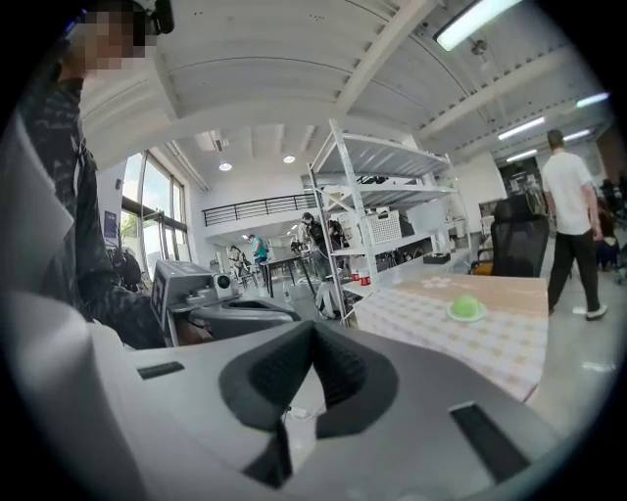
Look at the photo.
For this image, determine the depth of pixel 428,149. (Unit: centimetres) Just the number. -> 273.0
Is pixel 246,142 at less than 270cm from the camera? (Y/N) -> N.
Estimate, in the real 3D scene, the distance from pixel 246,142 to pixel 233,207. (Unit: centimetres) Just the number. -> 288.3
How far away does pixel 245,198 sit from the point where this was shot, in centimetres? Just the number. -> 624.5
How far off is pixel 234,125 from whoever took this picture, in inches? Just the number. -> 48.5
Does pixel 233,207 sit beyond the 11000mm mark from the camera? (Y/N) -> N.
